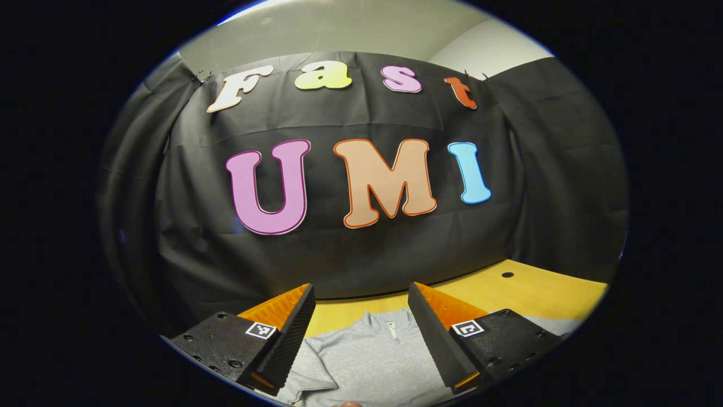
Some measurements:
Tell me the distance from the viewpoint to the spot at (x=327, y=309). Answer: 20.6 inches
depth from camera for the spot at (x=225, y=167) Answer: 19.4 inches
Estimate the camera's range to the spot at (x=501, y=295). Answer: 17.2 inches
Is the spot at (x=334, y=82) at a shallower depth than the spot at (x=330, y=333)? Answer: no
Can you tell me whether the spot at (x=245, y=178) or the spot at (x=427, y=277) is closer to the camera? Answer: the spot at (x=245, y=178)
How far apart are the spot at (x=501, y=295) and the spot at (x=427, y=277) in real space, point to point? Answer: 12.7 inches
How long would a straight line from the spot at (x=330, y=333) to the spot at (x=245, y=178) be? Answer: 23.6 inches
